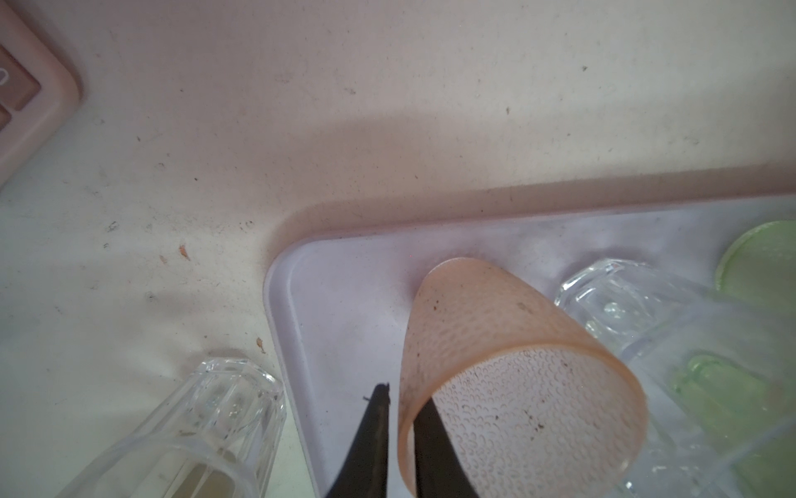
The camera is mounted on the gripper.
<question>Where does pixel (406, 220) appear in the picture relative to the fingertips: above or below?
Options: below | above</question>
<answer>above</answer>
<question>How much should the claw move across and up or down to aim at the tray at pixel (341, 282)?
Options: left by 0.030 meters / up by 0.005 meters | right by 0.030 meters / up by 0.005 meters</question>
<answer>left by 0.030 meters / up by 0.005 meters</answer>
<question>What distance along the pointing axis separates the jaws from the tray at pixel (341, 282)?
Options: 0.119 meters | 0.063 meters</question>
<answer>0.063 meters</answer>
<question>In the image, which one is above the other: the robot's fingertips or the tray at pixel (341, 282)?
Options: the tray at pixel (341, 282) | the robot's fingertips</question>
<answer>the tray at pixel (341, 282)</answer>
